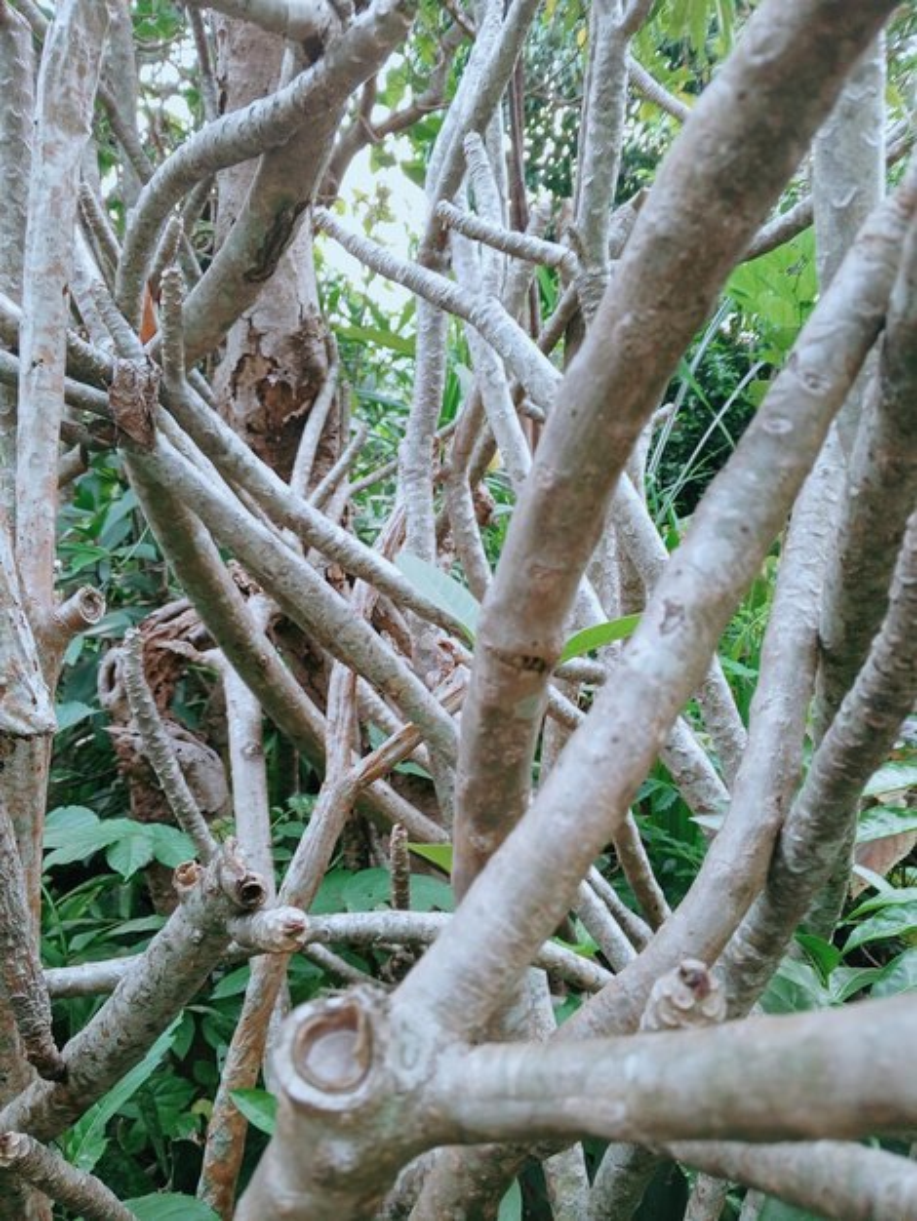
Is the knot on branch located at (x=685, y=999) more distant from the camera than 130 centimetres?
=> no
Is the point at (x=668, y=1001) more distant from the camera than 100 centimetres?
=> no
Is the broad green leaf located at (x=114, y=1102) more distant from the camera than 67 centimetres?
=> yes
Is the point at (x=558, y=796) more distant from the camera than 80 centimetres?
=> no
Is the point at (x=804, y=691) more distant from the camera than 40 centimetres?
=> yes
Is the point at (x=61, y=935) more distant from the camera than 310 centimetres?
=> no
